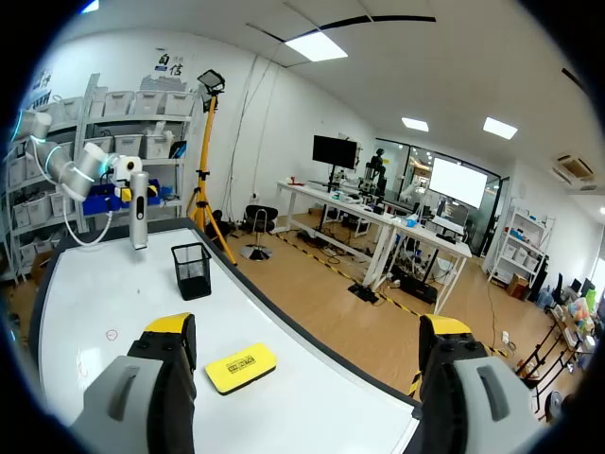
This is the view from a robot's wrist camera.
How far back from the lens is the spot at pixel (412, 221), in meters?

The camera is 1.63 metres from the spot at pixel (412, 221).

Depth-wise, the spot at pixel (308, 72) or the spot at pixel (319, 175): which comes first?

That would be the spot at pixel (308, 72).

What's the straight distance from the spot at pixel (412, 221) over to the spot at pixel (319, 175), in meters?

Around 2.79 metres.

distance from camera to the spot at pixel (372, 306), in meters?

The depth is 1.67 metres.

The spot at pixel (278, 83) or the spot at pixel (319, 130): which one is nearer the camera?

Closer: the spot at pixel (278, 83)

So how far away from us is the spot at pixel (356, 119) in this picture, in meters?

I'd estimate 4.39 metres.

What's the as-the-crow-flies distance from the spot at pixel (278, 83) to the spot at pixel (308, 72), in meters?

My estimate is 0.61 metres.

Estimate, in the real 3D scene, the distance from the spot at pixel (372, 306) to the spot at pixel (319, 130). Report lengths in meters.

Around 3.32 metres.

